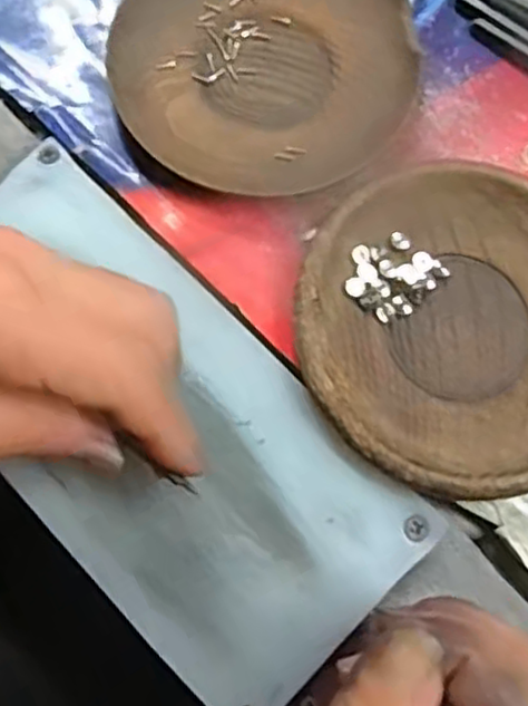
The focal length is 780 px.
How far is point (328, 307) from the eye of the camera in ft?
0.883

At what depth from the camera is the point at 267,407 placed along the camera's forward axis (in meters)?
0.267

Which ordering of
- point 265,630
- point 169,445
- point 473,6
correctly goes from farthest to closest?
point 473,6, point 265,630, point 169,445

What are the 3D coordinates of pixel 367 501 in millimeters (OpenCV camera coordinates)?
(34, 48, 260)

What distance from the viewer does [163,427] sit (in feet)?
0.708

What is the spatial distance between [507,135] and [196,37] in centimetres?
12.7

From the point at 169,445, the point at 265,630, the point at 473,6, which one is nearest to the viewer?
the point at 169,445

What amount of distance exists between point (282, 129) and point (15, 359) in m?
0.153

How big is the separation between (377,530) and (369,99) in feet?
0.516

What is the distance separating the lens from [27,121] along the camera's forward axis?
303mm

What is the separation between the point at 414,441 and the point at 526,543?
49mm

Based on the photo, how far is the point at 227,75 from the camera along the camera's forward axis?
301 mm

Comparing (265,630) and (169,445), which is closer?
(169,445)

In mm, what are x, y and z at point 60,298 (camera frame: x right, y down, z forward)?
(-52, -14, 200)

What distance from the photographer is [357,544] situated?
0.256m

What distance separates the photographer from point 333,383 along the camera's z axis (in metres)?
0.258

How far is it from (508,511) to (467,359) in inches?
2.06

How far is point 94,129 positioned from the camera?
0.297 meters

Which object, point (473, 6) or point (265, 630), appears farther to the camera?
point (473, 6)

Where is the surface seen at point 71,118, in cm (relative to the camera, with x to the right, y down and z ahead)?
(-7.4, -9.1, 29.8)

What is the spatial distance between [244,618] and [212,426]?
2.42 inches

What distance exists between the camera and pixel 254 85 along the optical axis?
0.301 meters
